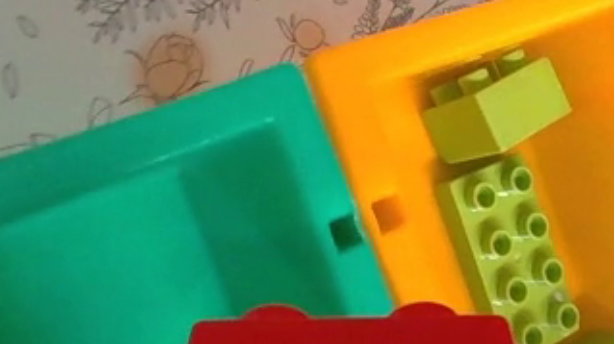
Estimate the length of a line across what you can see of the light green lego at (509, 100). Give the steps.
Real size ≈ 4.3 cm
Edge pixels: (432, 137), (557, 78)
Size in pixels = √((557 − 432)² + (137 − 78)²) = 138 px
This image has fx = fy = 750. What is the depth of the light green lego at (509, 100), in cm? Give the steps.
Depth = focal length × real size / size in pixels = 750 × 4.3 / 138 = 23.4 cm
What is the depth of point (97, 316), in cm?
19.7
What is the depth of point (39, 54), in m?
0.199
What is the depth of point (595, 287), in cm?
26.1
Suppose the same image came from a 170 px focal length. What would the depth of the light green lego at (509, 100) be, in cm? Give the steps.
Depth = focal length × real size / size in pixels = 170 × 4.3 / 138 = 5.3 cm
